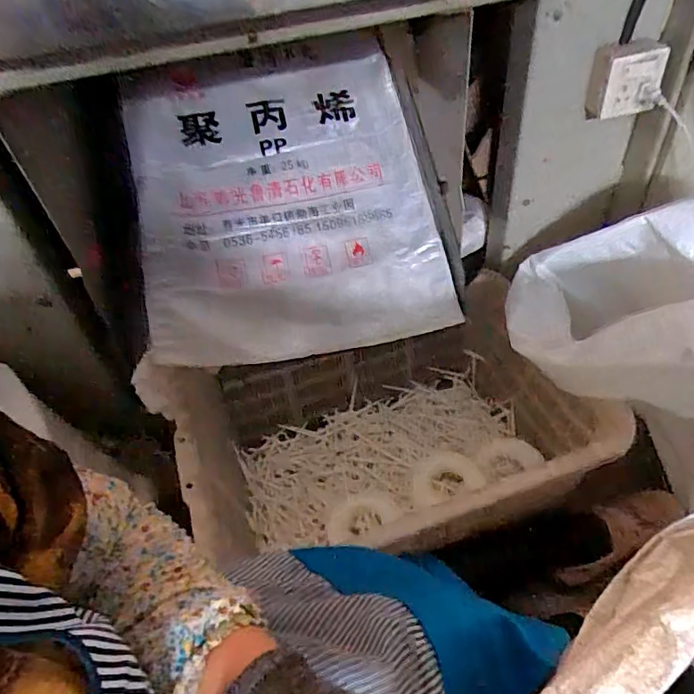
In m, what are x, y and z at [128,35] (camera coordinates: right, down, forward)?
(-0.236, -0.336, 0.559)

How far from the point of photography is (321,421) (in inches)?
43.05

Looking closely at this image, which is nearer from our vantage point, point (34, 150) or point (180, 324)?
point (34, 150)

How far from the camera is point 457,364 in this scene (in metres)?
1.131

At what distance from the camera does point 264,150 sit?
106.0 centimetres

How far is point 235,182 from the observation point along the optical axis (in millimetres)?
1045

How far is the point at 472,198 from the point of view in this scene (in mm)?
1002

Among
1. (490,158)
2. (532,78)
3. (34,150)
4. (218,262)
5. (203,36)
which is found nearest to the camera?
(203,36)

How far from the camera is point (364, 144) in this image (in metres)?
1.064

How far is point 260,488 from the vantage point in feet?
3.394

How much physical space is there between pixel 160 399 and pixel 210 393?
9.9 cm

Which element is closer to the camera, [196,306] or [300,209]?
[196,306]

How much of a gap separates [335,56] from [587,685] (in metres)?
1.081

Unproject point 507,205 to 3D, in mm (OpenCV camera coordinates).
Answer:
(302, -267, 979)

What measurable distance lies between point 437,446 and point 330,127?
0.699 m

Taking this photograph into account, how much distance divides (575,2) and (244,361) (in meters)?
0.723

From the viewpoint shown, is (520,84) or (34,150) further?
(520,84)

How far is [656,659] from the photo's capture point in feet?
1.089

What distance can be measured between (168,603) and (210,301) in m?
0.679

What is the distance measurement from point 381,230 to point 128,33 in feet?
1.859

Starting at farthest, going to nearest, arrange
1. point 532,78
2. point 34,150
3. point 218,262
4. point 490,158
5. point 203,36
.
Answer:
point 218,262
point 490,158
point 532,78
point 34,150
point 203,36

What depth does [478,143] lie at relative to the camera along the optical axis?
90.8 centimetres

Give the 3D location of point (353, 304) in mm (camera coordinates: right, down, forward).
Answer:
(13, -82, 999)
